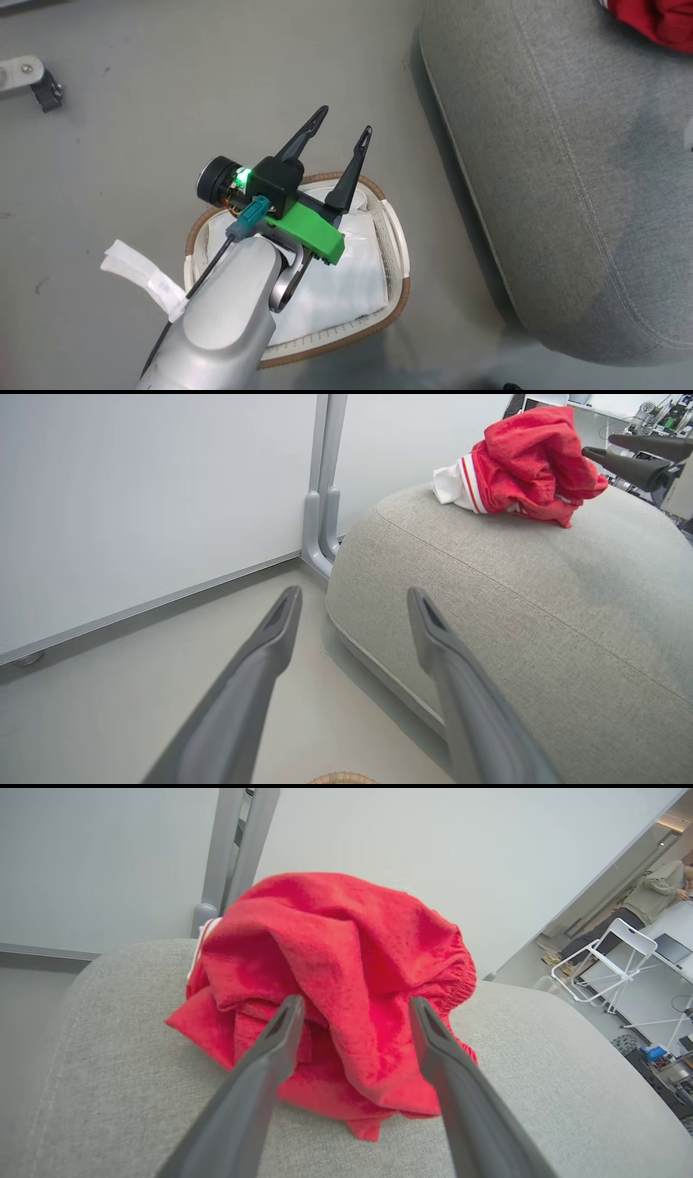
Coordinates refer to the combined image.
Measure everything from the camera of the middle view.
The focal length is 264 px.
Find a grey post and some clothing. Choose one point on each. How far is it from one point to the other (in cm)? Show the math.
Grey post: at (325, 503), depth ≈ 68.9 cm
Clothing: at (524, 459), depth ≈ 31.7 cm
Gap in the image plane ≈ 28.8 cm
Depth gap = 68.9 - 31.7 = 37.2 cm
Total distance = sqrt(gap in the image plane^2 + depth gap^2) = sqrt(28.8^2 + 37.2^2) = 47.0 cm
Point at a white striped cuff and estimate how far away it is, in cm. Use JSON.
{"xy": [455, 483], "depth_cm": 38.2}
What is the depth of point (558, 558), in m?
0.322
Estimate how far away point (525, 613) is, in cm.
29.2
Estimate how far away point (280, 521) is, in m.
0.629
